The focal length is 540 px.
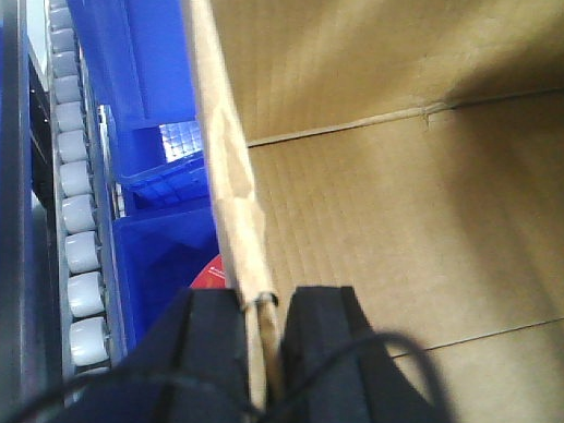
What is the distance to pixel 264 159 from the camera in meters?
0.339

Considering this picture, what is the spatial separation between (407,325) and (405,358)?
0.058ft

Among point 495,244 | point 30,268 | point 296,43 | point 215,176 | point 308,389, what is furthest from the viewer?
point 30,268

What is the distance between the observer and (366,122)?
13.84 inches

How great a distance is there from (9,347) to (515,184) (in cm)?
36.3

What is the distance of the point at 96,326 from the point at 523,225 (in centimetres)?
31.3

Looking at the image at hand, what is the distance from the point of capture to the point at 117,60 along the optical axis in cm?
41.1

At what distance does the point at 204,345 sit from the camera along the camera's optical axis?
0.091m

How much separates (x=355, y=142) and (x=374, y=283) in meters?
0.093

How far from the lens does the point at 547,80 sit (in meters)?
0.364

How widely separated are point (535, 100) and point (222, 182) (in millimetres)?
334

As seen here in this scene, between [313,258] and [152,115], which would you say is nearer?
[313,258]

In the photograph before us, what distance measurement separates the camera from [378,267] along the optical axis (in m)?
0.315

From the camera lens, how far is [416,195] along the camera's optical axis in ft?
1.107

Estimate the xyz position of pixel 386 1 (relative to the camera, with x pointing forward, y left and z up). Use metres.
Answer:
(0.252, -0.050, 0.099)

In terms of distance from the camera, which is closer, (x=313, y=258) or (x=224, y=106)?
(x=224, y=106)

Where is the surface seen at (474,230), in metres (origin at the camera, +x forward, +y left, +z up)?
(0.333, -0.114, -0.011)

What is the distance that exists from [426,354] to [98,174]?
337mm

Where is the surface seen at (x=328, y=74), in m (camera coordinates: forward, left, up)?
(0.293, -0.026, 0.075)

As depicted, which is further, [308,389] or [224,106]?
[224,106]

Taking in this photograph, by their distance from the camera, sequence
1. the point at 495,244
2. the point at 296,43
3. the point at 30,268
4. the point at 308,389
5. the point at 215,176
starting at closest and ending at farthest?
the point at 308,389, the point at 215,176, the point at 296,43, the point at 495,244, the point at 30,268

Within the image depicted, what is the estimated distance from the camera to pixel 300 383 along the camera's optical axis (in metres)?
0.081

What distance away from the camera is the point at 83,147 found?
50.8 centimetres
